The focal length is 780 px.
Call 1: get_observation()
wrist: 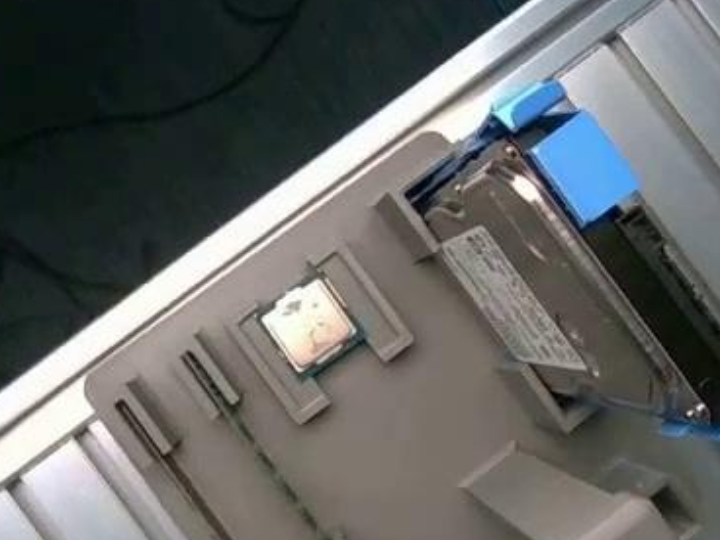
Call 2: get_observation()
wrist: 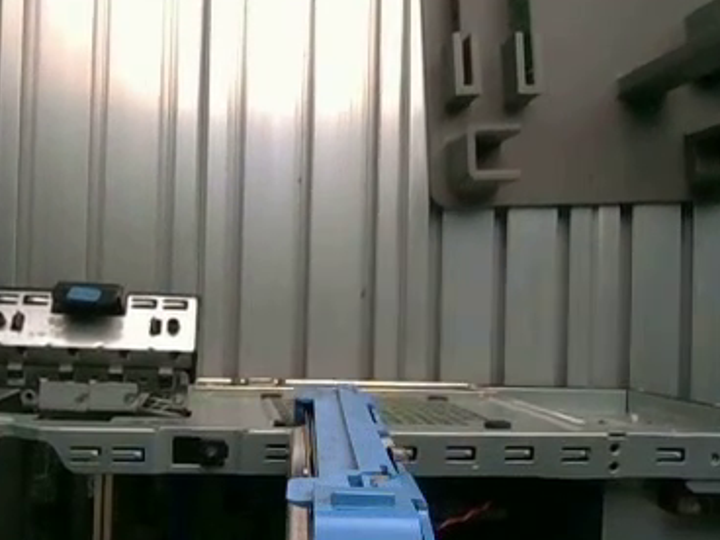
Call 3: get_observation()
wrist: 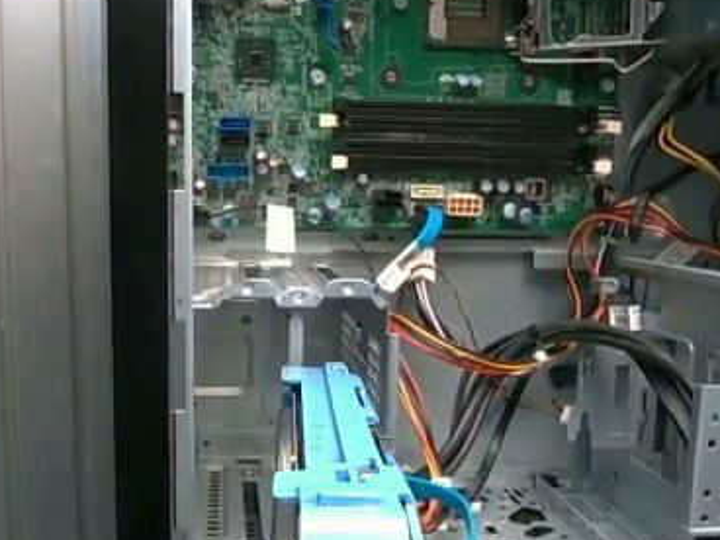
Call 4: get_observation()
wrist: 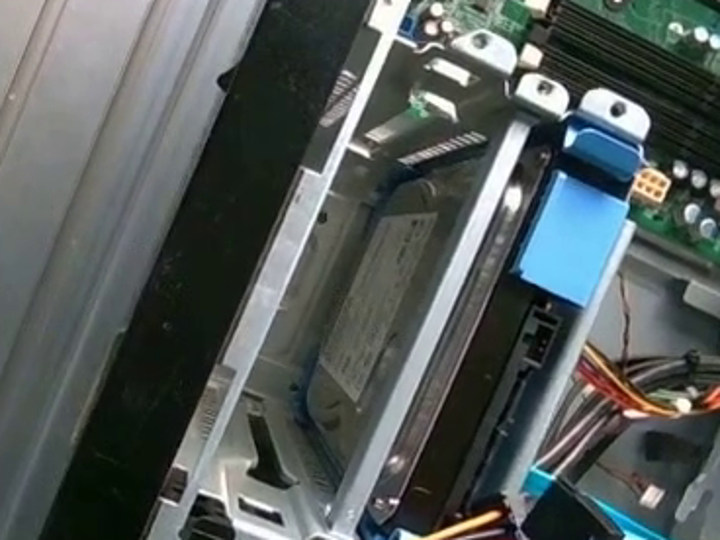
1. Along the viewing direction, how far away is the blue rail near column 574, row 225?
The camera is 0.189 m from the blue rail near column 574, row 225.
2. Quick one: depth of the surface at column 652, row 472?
I'd estimate 0.374 m.
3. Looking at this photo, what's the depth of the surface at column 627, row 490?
Looks like 0.372 m.
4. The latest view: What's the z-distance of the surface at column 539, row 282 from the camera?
About 0.187 m from the camera.
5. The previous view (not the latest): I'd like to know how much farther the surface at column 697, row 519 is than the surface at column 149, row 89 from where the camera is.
I'd say 0.063 m.
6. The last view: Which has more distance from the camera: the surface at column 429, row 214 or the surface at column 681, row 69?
The more distant is the surface at column 681, row 69.
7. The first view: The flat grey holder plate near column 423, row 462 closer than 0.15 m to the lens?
No.
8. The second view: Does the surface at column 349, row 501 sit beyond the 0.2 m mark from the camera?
No.
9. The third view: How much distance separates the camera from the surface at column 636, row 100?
Roughly 0.454 m from the viewpoint.
